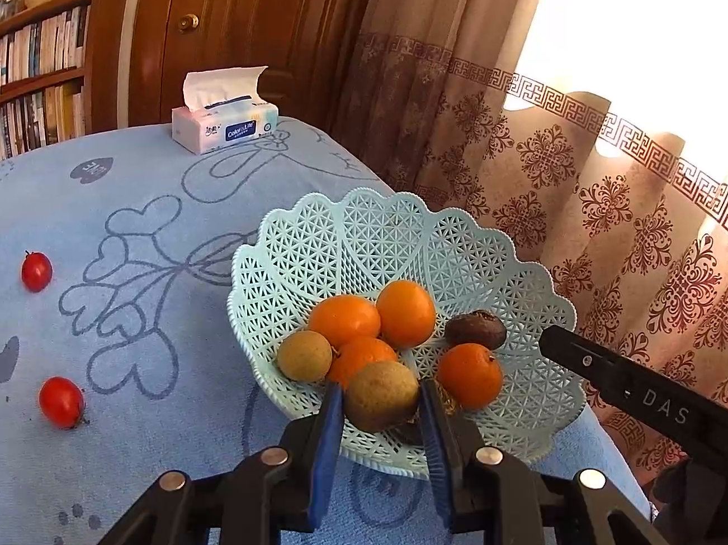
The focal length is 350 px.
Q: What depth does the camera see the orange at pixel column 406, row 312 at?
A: Around 20.2 centimeters
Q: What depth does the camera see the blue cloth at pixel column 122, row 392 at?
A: Around 14.6 centimeters
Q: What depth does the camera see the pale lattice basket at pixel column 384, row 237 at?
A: Around 26.8 centimeters
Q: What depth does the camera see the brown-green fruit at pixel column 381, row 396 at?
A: Around 11.3 centimeters
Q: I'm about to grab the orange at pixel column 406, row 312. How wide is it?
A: Around 3.3 centimeters
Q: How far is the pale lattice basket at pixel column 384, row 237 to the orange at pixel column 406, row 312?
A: Around 8.8 centimeters
